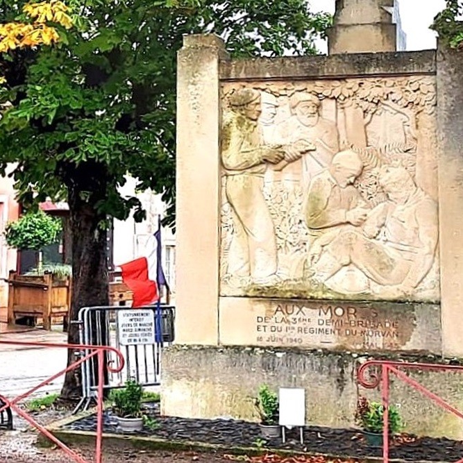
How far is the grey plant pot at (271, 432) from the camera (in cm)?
725.0
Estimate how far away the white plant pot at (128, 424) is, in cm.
744.1
